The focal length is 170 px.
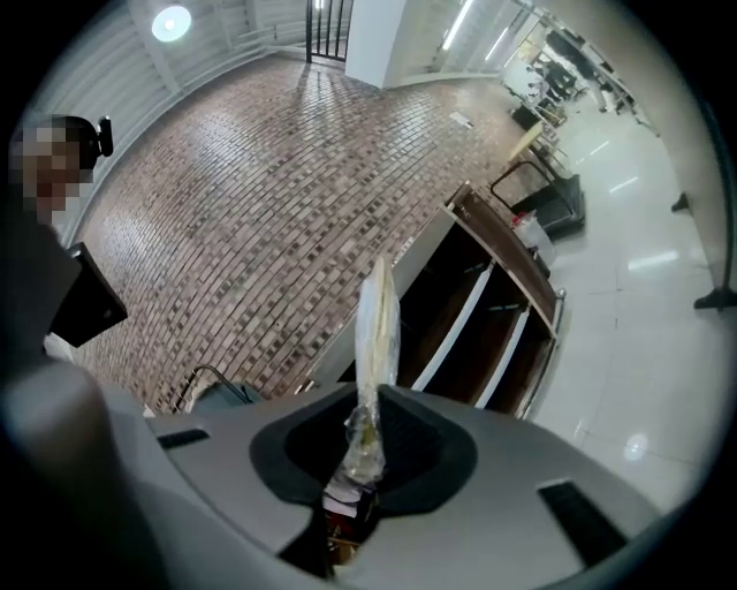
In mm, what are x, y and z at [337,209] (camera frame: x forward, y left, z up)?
(1072, 204, 549)

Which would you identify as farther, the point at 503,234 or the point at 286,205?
the point at 286,205

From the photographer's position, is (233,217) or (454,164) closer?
(233,217)

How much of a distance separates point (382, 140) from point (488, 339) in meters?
1.719

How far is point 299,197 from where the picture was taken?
1.041m

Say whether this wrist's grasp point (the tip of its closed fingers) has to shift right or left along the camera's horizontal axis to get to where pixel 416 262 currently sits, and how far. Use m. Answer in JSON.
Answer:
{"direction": "right", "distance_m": 0.158}

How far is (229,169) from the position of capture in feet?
3.225

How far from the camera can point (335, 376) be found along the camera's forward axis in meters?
0.453

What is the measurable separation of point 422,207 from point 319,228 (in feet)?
2.475

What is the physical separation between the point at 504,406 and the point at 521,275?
641mm

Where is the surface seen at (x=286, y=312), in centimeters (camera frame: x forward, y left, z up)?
(93.7, 47.6, -11.9)

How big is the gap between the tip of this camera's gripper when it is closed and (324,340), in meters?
0.908

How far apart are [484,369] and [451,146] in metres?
2.031

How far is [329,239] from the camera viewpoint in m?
1.035

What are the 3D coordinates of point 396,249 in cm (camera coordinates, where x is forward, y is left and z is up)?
(109.7, -18.0, 27.7)

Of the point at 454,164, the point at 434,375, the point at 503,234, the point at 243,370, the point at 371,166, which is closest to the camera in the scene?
the point at 434,375

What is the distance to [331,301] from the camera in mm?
987

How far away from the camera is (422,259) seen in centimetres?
54.4

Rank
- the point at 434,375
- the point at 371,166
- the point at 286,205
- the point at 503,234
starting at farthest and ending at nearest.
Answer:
the point at 371,166 → the point at 286,205 → the point at 503,234 → the point at 434,375

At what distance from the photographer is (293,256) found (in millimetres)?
984

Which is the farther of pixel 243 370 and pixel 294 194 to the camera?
pixel 294 194

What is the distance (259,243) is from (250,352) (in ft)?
2.166

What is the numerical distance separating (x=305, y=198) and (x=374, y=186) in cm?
49.8

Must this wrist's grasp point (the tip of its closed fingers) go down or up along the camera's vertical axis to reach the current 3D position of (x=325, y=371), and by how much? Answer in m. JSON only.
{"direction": "down", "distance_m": 0.169}

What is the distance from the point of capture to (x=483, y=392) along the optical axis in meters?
0.572

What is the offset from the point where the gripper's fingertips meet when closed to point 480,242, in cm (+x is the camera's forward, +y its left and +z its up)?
(50.1, -45.1, 25.1)

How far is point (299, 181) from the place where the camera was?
1.056 m
